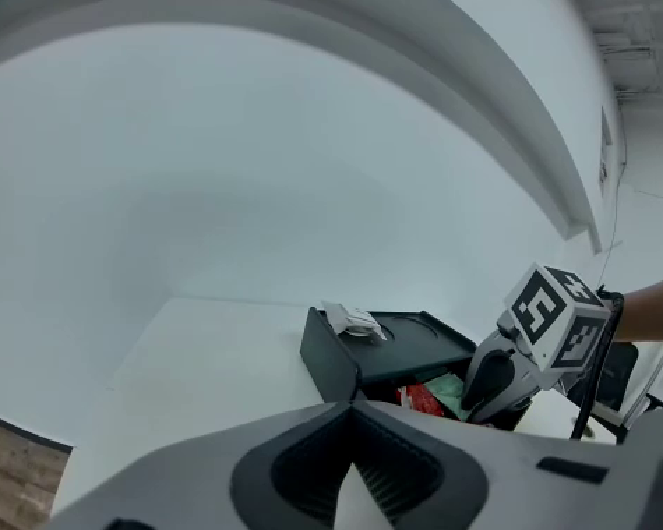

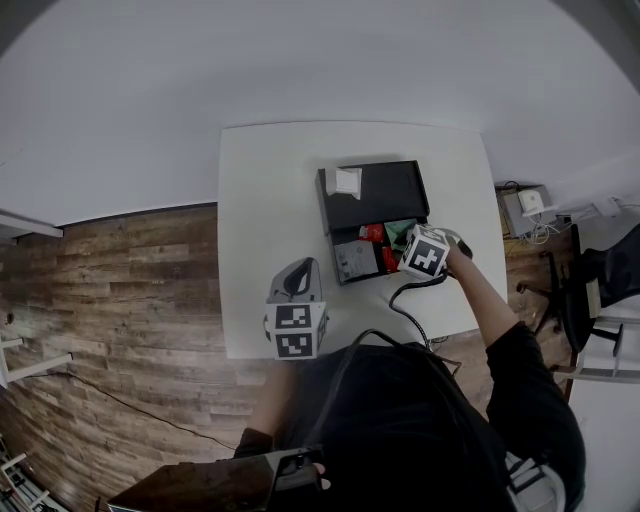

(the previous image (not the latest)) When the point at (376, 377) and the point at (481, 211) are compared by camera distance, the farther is the point at (481, 211).
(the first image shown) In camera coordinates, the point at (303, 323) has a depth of 0.411 m.
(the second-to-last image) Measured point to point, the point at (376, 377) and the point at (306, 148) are 0.430 m apart.
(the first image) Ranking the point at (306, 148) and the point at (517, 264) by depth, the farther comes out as the point at (517, 264).
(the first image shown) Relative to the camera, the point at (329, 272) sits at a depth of 0.491 m.
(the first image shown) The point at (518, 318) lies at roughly 0.157 m from the camera.
